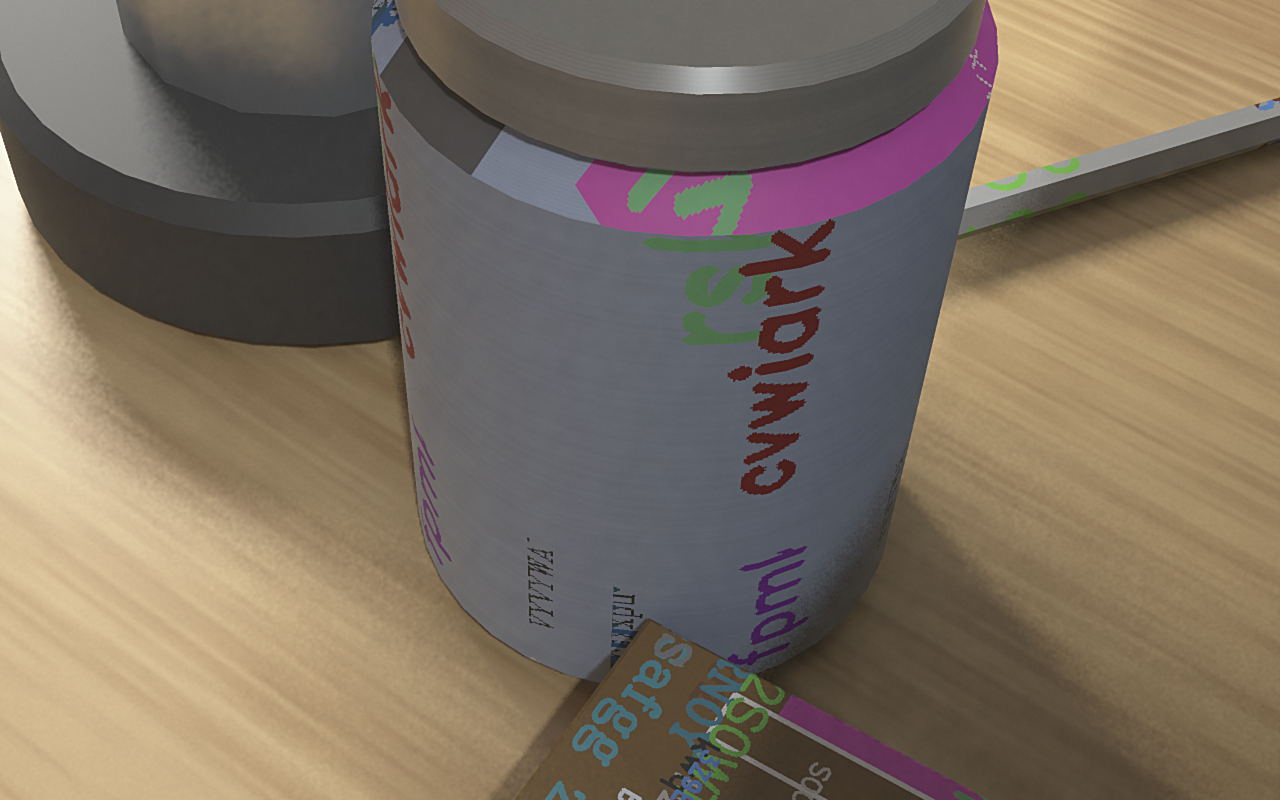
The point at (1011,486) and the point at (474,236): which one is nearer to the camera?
the point at (474,236)
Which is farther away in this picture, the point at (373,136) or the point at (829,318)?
the point at (373,136)
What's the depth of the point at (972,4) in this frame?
20.4 cm
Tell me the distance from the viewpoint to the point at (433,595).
29.4 cm
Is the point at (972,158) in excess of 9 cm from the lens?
yes
